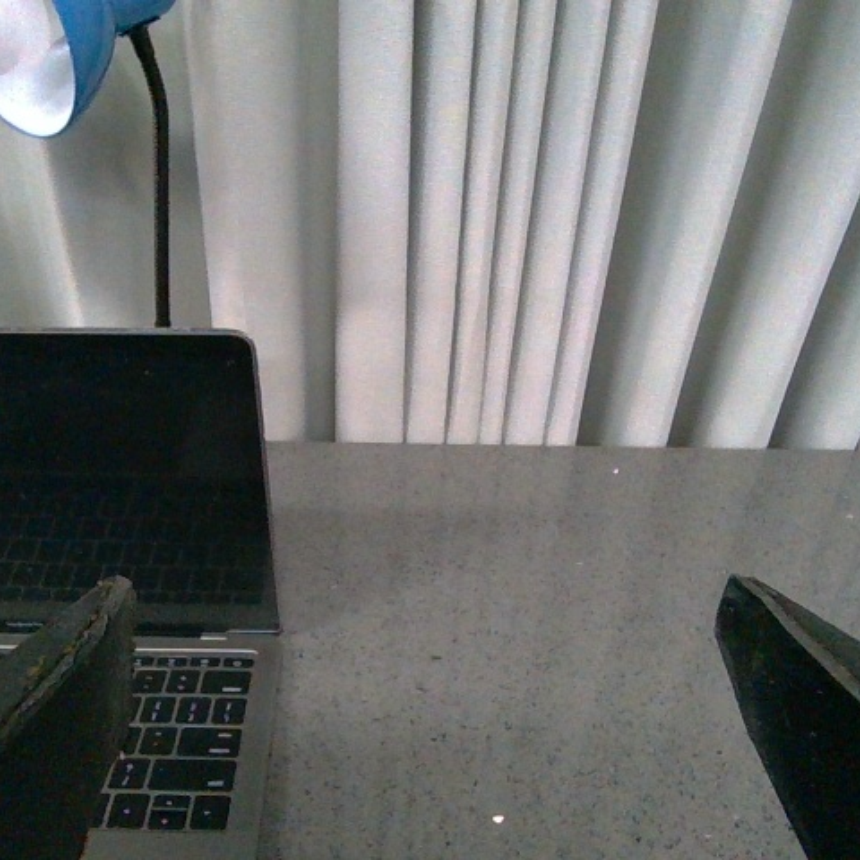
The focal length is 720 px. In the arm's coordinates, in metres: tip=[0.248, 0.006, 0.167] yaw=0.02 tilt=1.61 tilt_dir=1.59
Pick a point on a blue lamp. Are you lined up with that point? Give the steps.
Blue lamp: at (24, 54)
Going straight down, the gripper lands: below the picture
Error right in the picture ≈ -0.175 m
Error up in the picture ≈ 0.331 m
Picture right, in the arm's axes = (cos(yaw), sin(yaw)) = (cos(0.02), sin(0.02)) = (1.000, 0.020)
Picture up, in the arm's axes = (-sin(yaw), cos(yaw)) = (-0.020, 1.000)
Move = error right * picture right + error up * picture up = -0.175 * (1.000, 0.020) + 0.331 * (-0.020, 1.000) = (-0.182, 0.328) m
Goal = tip + move = (0.248, 0.006) + (-0.182, 0.328) = (0.066, 0.334) m
Distance to move = sqrt((-0.182)^2 + 0.328^2) = 0.375 m
Lined up (within 0.02 m)? 0.375 >= 0.02, so no
